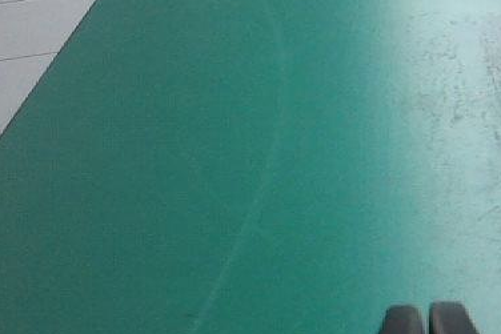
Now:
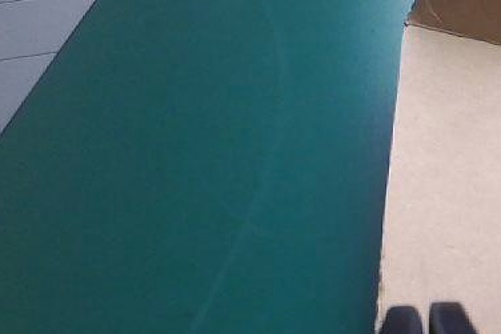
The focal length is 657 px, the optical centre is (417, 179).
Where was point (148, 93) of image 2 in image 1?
[149, 93]
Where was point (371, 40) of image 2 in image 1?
[372, 39]
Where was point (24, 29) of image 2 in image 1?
[24, 30]
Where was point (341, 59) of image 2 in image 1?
[342, 58]
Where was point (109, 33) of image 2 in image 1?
[110, 33]
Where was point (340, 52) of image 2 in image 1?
[341, 51]
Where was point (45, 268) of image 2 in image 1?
[46, 268]
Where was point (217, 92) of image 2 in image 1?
[218, 92]
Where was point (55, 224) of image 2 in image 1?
[55, 224]
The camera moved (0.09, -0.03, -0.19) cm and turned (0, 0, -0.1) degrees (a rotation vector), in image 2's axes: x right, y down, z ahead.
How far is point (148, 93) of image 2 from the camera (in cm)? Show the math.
Match in image 1: (149, 93)
Lens distortion: small
With the camera's turn undone = (149, 93) rotated by (0, 0, 0.1) degrees = (149, 93)
Shift in x = 149 - 148 = 1 px, too small to triangulate
Estimated depth: about 49.9 cm
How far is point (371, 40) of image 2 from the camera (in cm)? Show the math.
Match in image 1: (372, 39)
Lens distortion: small
With the camera's turn undone = (372, 39) rotated by (0, 0, 0.1) degrees = (372, 39)
Shift in x = 372 - 371 = 1 px, too small to triangulate
Estimated depth: about 53.4 cm
